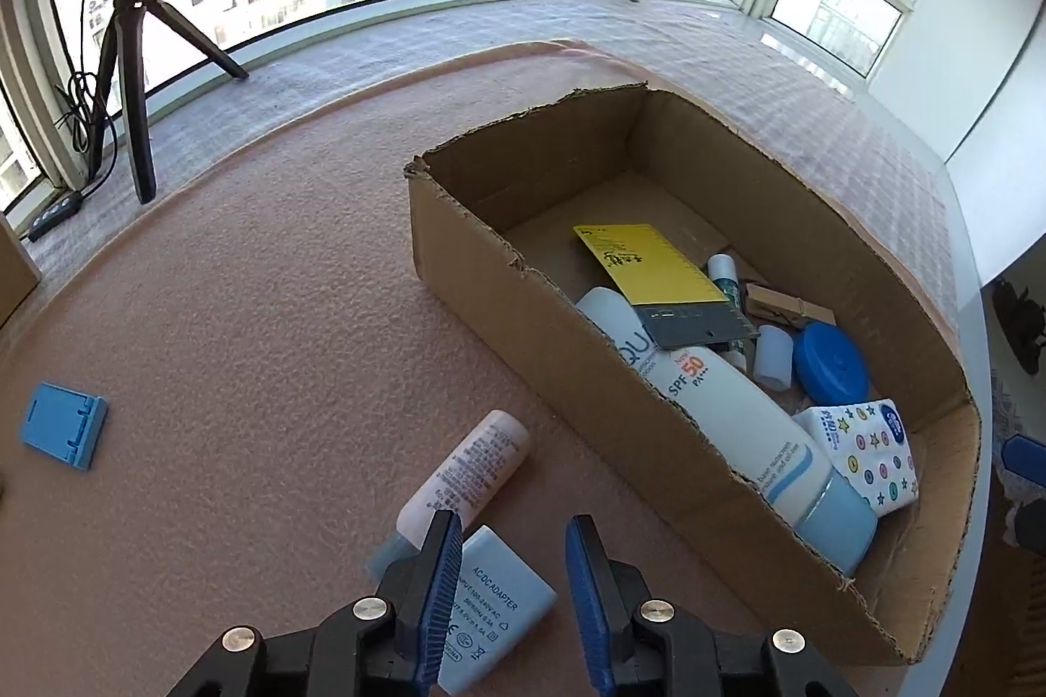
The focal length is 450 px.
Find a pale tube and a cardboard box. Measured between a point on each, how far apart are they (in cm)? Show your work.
Pale tube: pixel (472, 475), depth ≈ 14.2 cm
Cardboard box: pixel (555, 320), depth ≈ 12.5 cm
Gap across the image ≈ 5.3 cm
Depth gap = 14.2 − 12.5 = 1.7 cm
Distance = √(gap across the image² + depth gap²) = √(5.3² + 1.7²) = 5.6 cm
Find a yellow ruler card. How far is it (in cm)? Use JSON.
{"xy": [649, 266], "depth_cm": 18.1}
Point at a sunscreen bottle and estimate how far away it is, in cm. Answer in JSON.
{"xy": [735, 421], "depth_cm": 13.3}
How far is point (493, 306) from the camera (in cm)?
15.1
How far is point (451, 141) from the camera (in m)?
0.143
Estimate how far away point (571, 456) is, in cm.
16.9
